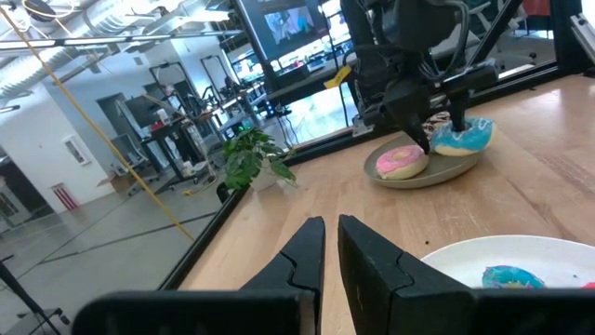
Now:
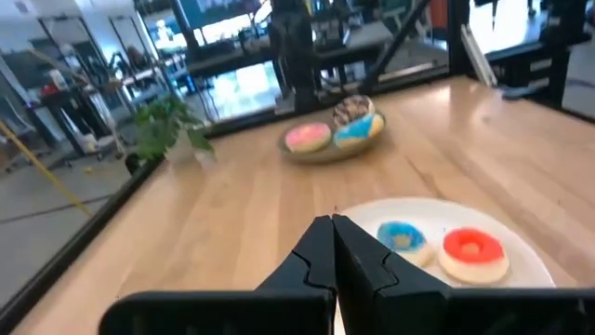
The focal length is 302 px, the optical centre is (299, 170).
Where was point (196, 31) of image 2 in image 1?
[273, 62]
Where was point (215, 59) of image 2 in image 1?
[292, 86]
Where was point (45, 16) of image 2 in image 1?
[154, 65]
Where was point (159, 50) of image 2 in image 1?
[241, 80]
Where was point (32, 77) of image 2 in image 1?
[145, 117]
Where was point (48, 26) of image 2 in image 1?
[156, 73]
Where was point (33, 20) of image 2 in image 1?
[145, 70]
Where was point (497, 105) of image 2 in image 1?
out of view
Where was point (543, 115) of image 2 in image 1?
out of view
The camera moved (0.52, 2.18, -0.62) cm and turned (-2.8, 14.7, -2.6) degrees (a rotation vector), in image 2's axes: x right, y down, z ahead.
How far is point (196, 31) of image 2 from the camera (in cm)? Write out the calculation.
Same point in image 1: (273, 62)
Lens distortion: small
With the camera's turn undone = (273, 62) rotated by (2.8, -14.7, 2.6) degrees = (196, 35)
Disparity in y = 35 - 31 = 4 px, too small to triangulate
Depth: about 104.5 cm
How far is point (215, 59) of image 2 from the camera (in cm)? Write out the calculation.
Same point in image 1: (292, 86)
Lens distortion: small
With the camera's turn undone = (292, 86) rotated by (2.8, -14.7, 2.6) degrees = (216, 64)
Disparity in y = 64 - 59 = 5 px, too small to triangulate
Depth: about 107.7 cm
